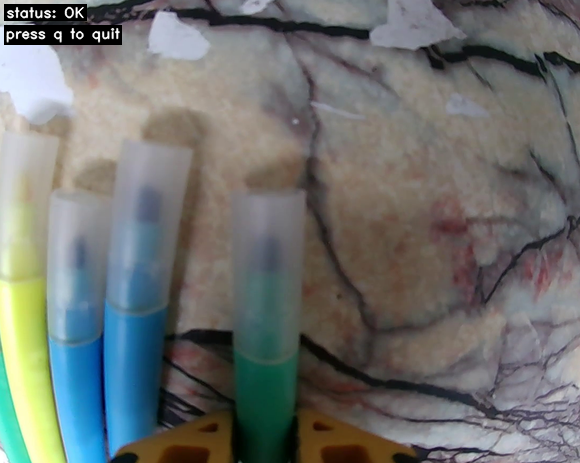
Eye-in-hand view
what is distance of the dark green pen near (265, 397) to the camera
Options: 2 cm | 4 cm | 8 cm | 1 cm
8 cm

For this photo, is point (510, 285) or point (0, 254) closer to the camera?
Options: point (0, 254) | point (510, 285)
point (0, 254)

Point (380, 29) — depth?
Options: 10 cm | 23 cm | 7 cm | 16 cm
7 cm

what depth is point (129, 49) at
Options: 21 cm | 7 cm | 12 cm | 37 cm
7 cm

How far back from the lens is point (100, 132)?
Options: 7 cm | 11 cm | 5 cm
7 cm

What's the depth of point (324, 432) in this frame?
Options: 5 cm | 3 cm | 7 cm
7 cm

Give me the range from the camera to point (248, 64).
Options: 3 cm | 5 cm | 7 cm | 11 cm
7 cm

